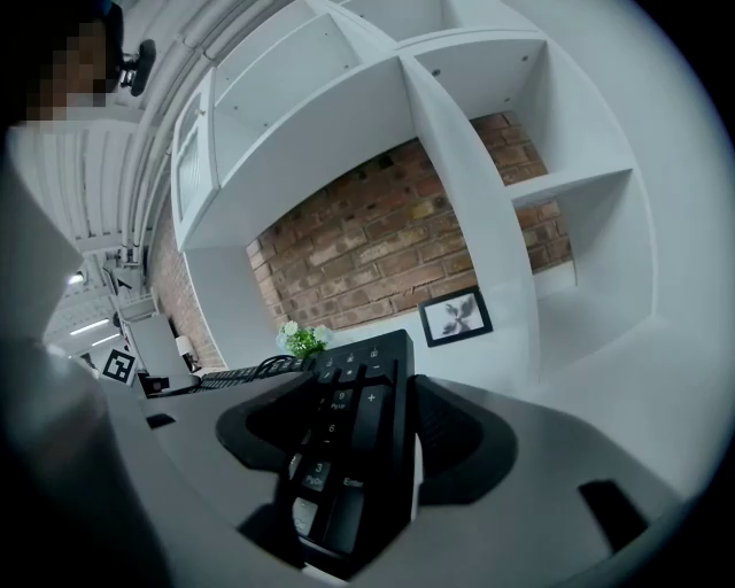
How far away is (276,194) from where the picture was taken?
388 millimetres

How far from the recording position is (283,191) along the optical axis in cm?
38.7

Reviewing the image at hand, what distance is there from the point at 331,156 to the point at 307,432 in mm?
468

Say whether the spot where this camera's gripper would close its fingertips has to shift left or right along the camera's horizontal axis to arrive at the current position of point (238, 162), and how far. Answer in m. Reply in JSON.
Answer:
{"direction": "left", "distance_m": 0.240}

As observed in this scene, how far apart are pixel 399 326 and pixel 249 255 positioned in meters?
0.70

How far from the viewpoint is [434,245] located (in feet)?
1.49

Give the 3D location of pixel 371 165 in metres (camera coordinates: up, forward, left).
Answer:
(0.373, 0.452, -0.010)

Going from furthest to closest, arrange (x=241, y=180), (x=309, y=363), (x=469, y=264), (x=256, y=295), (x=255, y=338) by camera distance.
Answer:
(x=256, y=295) → (x=255, y=338) → (x=469, y=264) → (x=241, y=180) → (x=309, y=363)

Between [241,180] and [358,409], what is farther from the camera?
[241,180]

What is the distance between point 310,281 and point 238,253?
1.002 feet

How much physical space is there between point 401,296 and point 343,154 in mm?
412

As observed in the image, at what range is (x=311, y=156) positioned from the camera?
30.8cm

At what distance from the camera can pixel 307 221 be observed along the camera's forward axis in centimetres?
55.7

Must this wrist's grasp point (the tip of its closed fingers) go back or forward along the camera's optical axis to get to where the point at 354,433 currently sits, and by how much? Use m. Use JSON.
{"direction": "back", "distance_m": 0.026}

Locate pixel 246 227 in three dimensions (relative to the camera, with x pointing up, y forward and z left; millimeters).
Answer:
(201, 470, 391)

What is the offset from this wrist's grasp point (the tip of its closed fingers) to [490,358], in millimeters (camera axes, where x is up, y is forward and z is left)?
(-72, 158, -231)

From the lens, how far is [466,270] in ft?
1.45

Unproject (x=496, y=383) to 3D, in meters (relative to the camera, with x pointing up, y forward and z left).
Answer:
(-0.142, 0.210, -0.197)

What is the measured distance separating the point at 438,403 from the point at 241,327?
623mm

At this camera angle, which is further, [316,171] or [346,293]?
[346,293]

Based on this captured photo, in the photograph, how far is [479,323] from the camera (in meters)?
0.35

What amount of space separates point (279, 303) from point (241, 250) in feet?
0.86

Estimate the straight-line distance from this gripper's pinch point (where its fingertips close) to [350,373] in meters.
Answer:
0.007

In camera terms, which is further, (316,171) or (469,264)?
(469,264)

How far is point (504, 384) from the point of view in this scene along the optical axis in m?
0.20

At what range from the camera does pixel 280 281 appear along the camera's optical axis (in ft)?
2.15

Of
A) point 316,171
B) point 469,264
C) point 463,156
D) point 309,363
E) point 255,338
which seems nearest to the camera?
point 309,363
